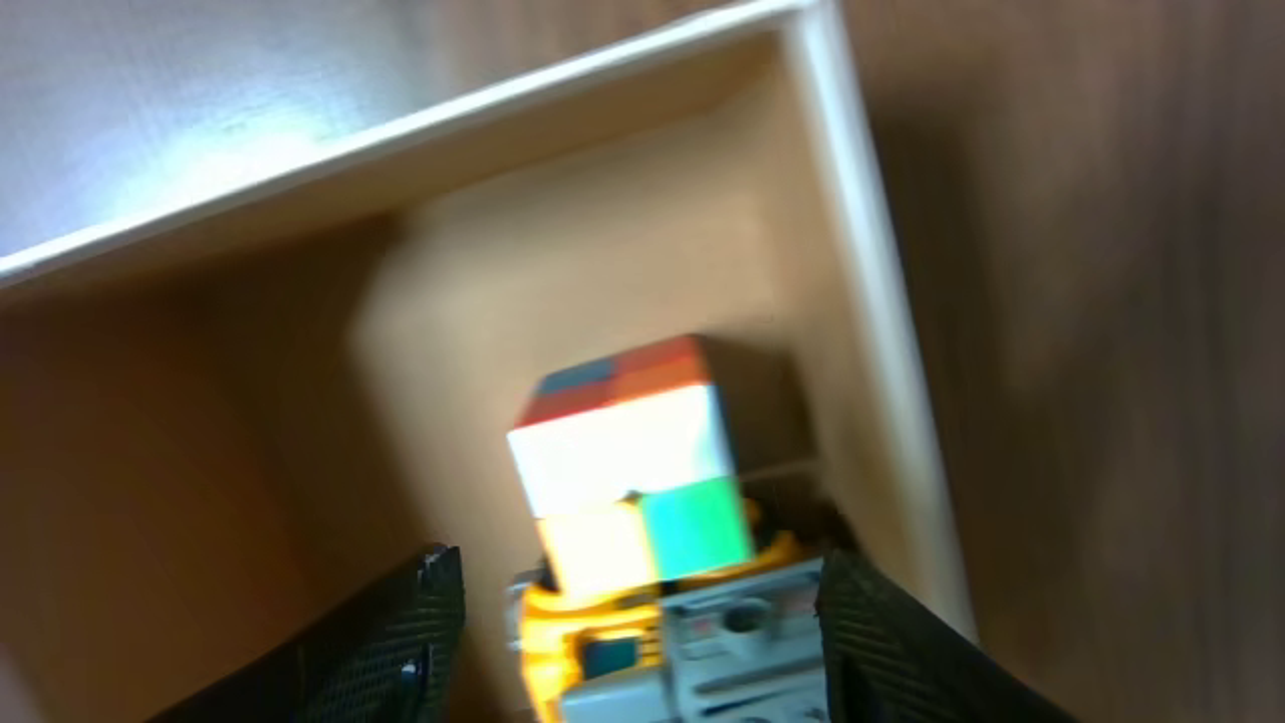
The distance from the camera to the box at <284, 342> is 21.0 cm.
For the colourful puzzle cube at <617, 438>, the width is 5.3 cm.
